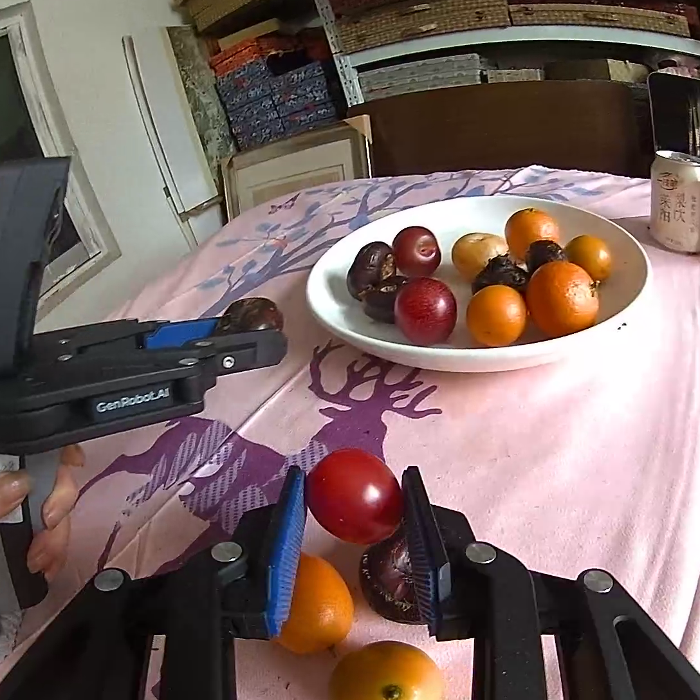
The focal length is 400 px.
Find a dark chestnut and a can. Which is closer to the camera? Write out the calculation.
Dark chestnut: at (372, 266), depth ≈ 27.3 cm
Can: at (672, 190), depth ≈ 23.4 cm
Compare the depths: 23.4 < 27.3
Answer: can
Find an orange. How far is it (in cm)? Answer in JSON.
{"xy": [386, 687], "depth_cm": 8.6}
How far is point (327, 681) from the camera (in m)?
0.116
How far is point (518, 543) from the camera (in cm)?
14.1
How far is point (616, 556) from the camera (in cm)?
12.1
